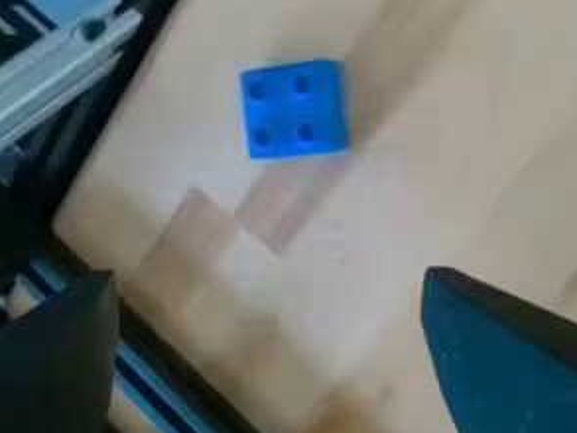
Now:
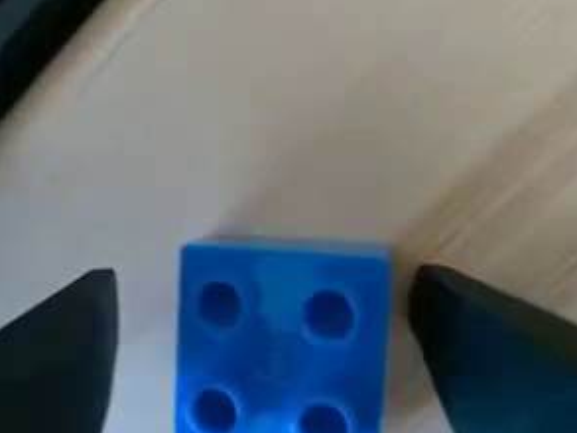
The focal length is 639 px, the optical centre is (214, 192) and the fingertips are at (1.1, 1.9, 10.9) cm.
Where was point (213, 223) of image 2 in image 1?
[259, 59]
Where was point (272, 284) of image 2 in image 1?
[280, 78]
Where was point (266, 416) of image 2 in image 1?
[285, 134]
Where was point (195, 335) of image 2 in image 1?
[249, 106]
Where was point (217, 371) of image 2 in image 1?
[260, 119]
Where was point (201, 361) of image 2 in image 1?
[254, 116]
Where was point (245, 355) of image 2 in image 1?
[271, 110]
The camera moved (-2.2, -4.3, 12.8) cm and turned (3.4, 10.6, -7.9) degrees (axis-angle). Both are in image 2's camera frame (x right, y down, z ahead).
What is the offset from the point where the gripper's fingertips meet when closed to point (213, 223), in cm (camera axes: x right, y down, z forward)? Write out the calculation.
Same point in image 1: (259, 59)
Lens distortion: small
With the camera's turn undone = (259, 59) rotated by (-3.4, -10.6, 7.9) degrees = (156, 97)
Shift in y = 97 - 223 = -126 px
Pixels from centre = 97 - 192 = -95 px
Depth = (focal length * move down - pixels from centre * move ahead) / shift = (639 * (-4.3) - (-95) * 12.8) / (-126) = (-2747.7 - (-1216)) / (-126) = -1531.7 / (-126) = 12.2 cm
Right of the camera = (x - centre x) * depth / focal length = (213 - 214) * 12.2 / 639 = 0.0 cm
Down from the camera = (y - centre y) * depth / focal length = (223 - 192) * 12.2 / 639 = 0.6 cm
Offset = (right, down, depth) - fingertips = (0.0, 0.6, 12.2) - (1.1, 1.9, 10.9) = (-1.1, -1.3, 1.3) cm
Between the fingers? no
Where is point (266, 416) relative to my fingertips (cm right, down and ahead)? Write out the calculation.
Same point in image 1: (285, 134)
Lens distortion: small
With the camera's turn undone = (285, 134) rotated by (-3.4, -10.6, 7.9) degrees = (171, 174)
Shift in y = 174 - 416 = -242 px
Pixels from centre = 174 - 192 = -18 px
Depth = (focal length * move down - pixels from centre * move ahead) / shift = (639 * (-4.3) - (-18) * 12.8) / (-242) = (-2747.7 - (-230.4)) / (-242) = -2517.3 / (-242) = 10.4 cm
Right of the camera = (x - centre x) * depth / focal length = (266 - 214) * 10.4 / 639 = 0.8 cm
Down from the camera = (y - centre y) * depth / focal length = (416 - 192) * 10.4 / 639 = 3.6 cm
Offset = (right, down, depth) - fingertips = (0.8, 3.6, 10.4) - (1.1, 1.9, 10.9) = (-0.3, 1.7, -0.5) cm
Between the fingers? maybe
